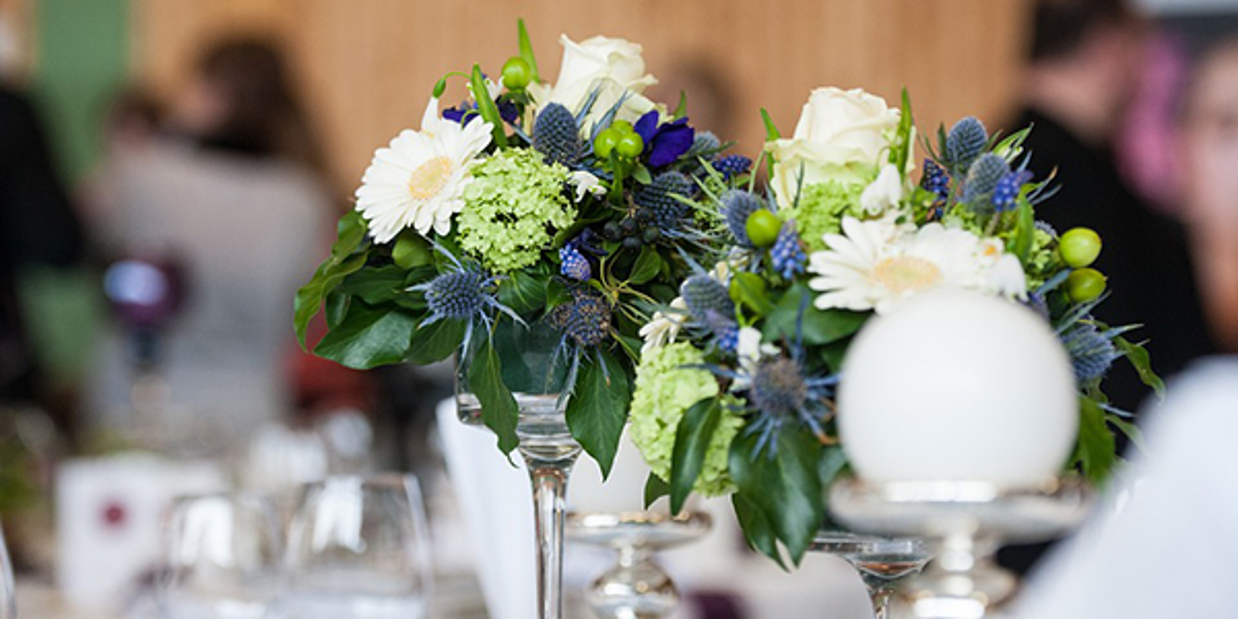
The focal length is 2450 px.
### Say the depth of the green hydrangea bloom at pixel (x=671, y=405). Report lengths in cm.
114.3 centimeters.

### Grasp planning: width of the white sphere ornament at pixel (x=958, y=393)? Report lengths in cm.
9.2 centimeters.

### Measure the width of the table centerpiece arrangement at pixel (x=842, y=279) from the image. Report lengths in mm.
226 millimeters.

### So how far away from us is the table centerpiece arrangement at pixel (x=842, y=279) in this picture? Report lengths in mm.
1090 millimeters.

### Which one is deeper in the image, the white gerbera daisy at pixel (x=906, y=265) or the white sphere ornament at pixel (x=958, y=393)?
The white gerbera daisy.

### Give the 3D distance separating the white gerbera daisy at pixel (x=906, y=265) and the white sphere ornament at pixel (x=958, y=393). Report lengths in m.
0.153 meters.

